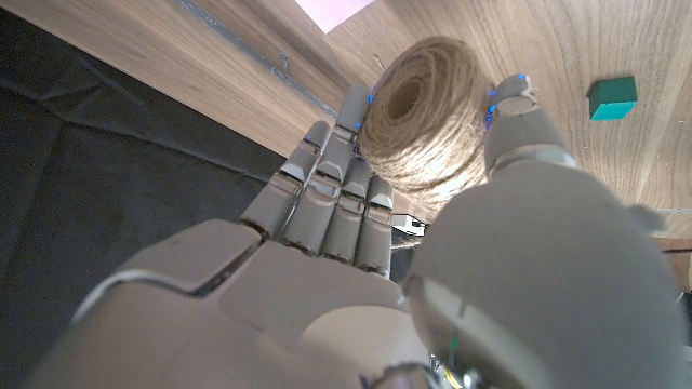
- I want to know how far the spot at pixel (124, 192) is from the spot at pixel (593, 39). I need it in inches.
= 25
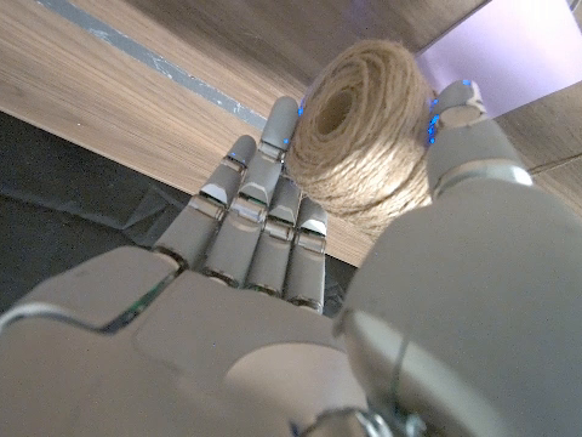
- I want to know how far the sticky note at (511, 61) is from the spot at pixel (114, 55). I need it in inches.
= 11
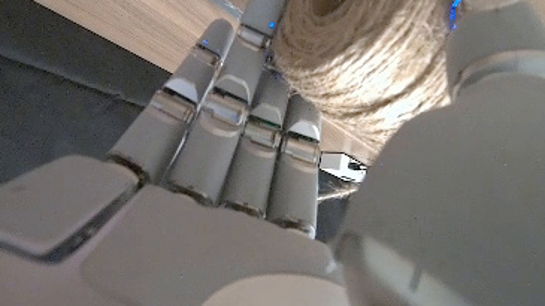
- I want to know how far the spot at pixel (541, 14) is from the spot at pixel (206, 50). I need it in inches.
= 12
